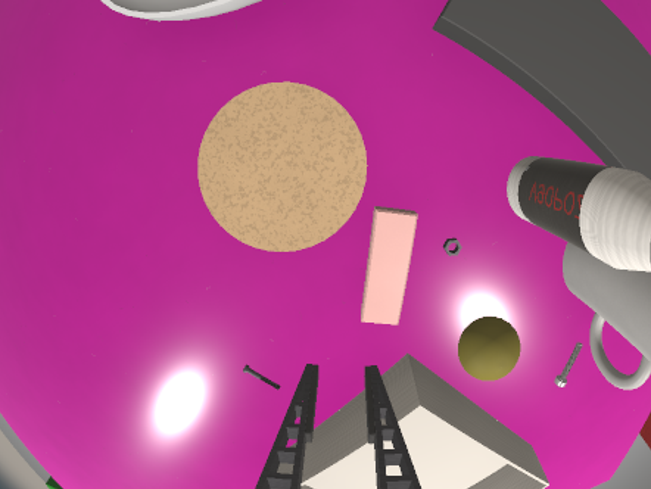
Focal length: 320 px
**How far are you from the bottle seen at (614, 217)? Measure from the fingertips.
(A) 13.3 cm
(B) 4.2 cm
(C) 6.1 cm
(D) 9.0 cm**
(A)

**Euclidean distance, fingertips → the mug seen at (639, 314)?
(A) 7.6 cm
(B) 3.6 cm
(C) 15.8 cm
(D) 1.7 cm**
(C)

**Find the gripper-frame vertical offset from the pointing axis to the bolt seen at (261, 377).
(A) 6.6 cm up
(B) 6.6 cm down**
(B)

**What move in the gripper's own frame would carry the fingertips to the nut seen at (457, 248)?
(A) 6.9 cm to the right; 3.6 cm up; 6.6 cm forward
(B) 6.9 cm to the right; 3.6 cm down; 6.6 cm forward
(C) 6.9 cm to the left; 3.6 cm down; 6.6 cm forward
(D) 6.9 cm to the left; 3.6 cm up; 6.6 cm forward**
(A)

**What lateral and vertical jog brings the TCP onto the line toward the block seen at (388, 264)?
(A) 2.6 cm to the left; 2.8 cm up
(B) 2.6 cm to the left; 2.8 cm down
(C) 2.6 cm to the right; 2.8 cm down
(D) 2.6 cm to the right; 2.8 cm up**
(D)

